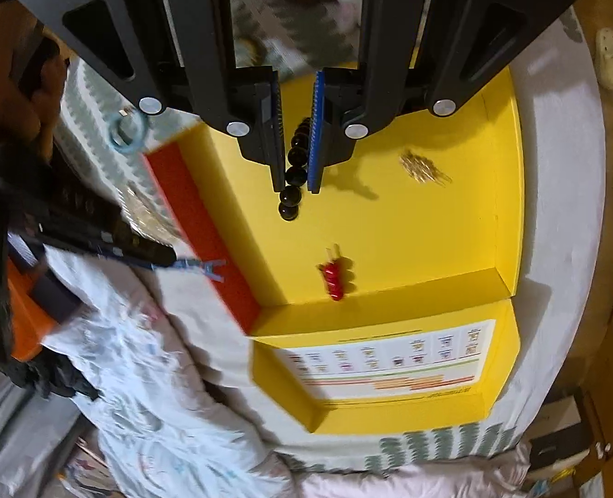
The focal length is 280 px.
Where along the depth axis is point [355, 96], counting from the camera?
Around 6.8 cm.
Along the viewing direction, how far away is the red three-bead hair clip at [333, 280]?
Around 32.3 cm.
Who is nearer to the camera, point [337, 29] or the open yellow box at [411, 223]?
Point [337, 29].
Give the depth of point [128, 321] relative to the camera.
Around 40.4 cm.
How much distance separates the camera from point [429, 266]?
Around 31.1 cm.
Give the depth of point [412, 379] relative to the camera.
Around 36.9 cm.
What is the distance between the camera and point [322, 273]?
Around 32.9 cm.
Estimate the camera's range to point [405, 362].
Around 34.2 cm.
